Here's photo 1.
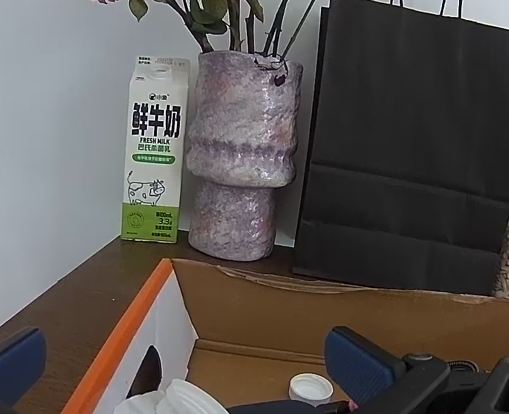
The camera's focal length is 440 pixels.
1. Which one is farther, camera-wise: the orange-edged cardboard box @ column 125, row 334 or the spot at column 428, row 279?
The spot at column 428, row 279
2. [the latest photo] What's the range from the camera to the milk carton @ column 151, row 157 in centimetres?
52.6 cm
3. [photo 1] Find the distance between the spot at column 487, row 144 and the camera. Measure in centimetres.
45.7 cm
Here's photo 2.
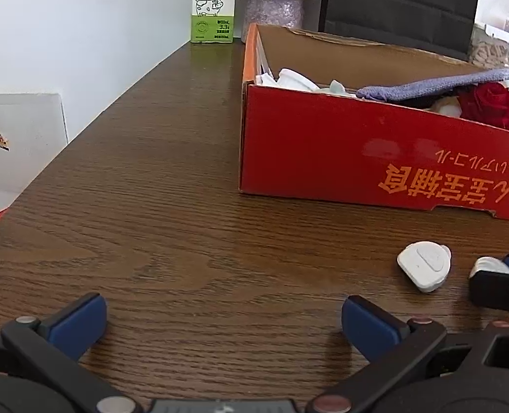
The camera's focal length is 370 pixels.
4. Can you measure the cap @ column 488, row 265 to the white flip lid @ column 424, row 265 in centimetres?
3.9 cm
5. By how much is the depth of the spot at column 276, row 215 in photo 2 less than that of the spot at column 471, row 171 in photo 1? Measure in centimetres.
24.6 cm
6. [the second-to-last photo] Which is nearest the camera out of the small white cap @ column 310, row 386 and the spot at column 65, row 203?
The small white cap @ column 310, row 386
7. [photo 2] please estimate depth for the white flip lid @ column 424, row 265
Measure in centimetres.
18.0 cm
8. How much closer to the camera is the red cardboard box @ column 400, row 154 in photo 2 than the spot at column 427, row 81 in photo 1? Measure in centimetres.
25.9 cm
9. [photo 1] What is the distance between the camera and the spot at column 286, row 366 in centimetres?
32.2 cm
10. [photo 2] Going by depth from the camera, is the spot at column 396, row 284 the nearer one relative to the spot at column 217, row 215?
Yes
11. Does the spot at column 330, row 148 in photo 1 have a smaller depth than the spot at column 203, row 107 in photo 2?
No
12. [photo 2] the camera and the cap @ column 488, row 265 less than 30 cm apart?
Yes
